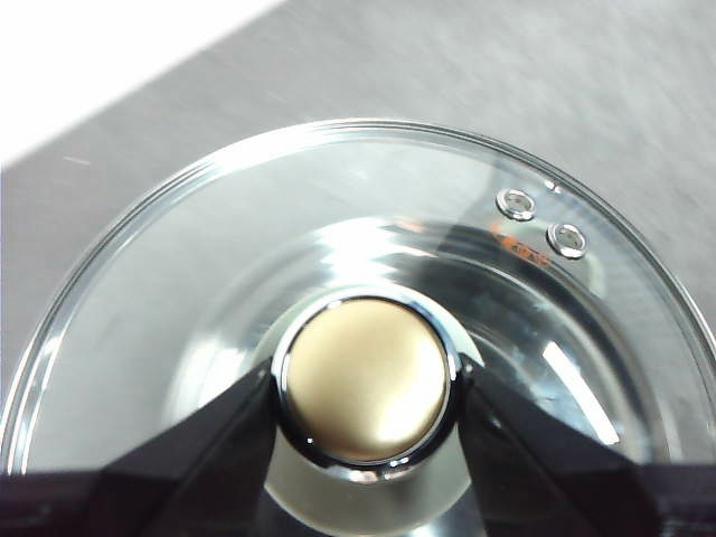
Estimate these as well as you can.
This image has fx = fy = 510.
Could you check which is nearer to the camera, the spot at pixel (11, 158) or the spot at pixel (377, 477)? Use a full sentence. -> Out of the spot at pixel (11, 158) and the spot at pixel (377, 477), closest to the camera is the spot at pixel (377, 477).
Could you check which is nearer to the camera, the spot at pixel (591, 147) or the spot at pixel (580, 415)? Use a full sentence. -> Out of the spot at pixel (591, 147) and the spot at pixel (580, 415), closest to the camera is the spot at pixel (580, 415).
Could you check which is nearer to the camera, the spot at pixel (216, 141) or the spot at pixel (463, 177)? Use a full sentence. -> Out of the spot at pixel (216, 141) and the spot at pixel (463, 177), closest to the camera is the spot at pixel (463, 177).
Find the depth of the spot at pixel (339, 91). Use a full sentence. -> The spot at pixel (339, 91) appears at a camera distance of 0.579 metres.
